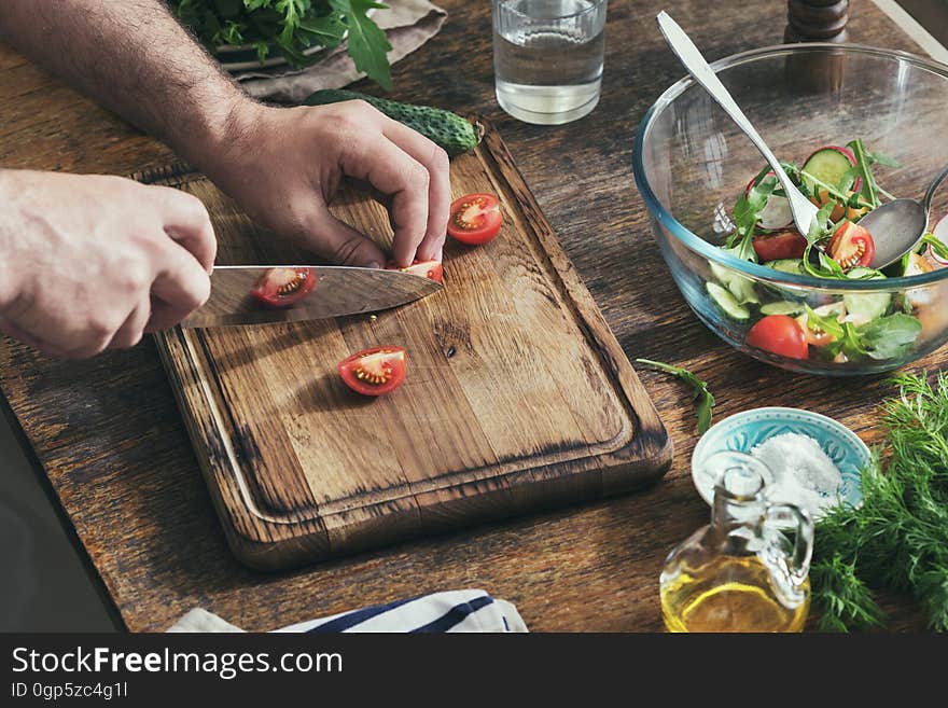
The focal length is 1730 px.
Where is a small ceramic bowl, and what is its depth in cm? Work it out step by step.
Pixel: (778, 425)
Endpoints: (698, 442), (868, 448)
Size in pixels = √((868 - 698)² + (448 - 442)²) = 170 px
Physical size ≈ 10.4 cm
Distance from the camera = focal length · physical size / size in pixels = 1730 · 10.4 / 170 = 105.8 cm
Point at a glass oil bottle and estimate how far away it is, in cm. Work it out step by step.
Pixel: (741, 560)
Endpoints: (718, 629), (765, 468)
Size in pixels = √((765 - 718)² + (629 - 468)²) = 168 px
Physical size ≈ 9.3 cm
Distance from the camera = focal length · physical size / size in pixels = 1730 · 9.3 / 168 = 95.8 cm
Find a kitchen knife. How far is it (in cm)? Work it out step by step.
Pixel: (315, 304)
Endpoints: (181, 323), (440, 285)
Size in pixels = √((440 - 181)² + (323 - 285)²) = 262 px
Physical size ≈ 17.2 cm
Distance from the camera = focal length · physical size / size in pixels = 1730 · 17.2 / 262 = 113.6 cm
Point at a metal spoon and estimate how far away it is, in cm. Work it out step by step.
Pixel: (737, 115)
Endpoints: (659, 14), (812, 223)
Size in pixels = √((812 - 659)² + (223 - 14)²) = 259 px
Physical size ≈ 17.6 cm
Distance from the camera = focal length · physical size / size in pixels = 1730 · 17.6 / 259 = 117.6 cm
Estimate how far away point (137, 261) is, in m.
0.983
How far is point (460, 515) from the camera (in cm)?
104.4
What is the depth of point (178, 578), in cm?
102.7
